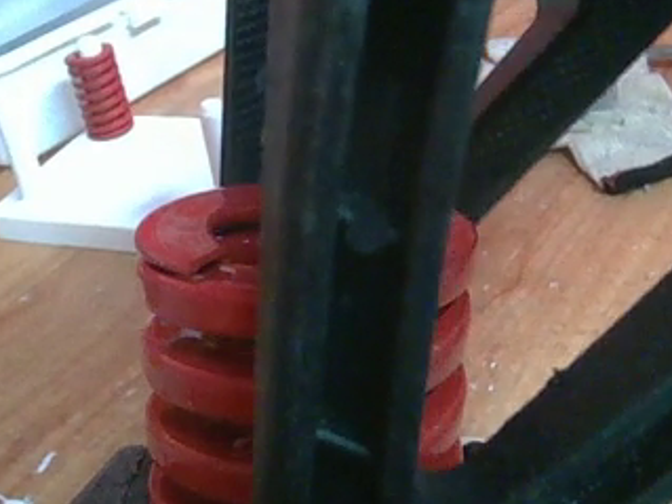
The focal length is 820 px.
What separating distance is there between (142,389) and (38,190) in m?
0.160

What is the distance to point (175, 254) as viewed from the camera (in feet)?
0.235

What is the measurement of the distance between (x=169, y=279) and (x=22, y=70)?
45.3 cm

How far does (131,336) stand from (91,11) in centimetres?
25.4

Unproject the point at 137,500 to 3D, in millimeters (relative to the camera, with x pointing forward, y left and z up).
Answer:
(77, 18, -23)

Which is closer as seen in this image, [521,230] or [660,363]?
[660,363]

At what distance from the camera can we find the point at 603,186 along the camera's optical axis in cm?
40.6

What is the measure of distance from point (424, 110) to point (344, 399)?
0.068 ft

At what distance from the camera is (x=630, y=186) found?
0.405 metres

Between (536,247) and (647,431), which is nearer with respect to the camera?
(647,431)

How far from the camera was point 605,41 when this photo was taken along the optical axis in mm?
98

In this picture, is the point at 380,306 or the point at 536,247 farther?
the point at 536,247

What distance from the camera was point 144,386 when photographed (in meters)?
0.330

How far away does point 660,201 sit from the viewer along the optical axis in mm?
395

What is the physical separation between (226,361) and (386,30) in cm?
3.6

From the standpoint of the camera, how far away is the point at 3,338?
14.36 inches

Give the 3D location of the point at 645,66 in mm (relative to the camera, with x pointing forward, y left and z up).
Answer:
(508, -191, 115)

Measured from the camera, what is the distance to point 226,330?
0.069 metres

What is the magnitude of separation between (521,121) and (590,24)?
0.55 inches

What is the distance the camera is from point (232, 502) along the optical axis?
71 mm

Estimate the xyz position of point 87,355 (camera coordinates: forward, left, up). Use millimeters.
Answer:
(350, 106, -44)
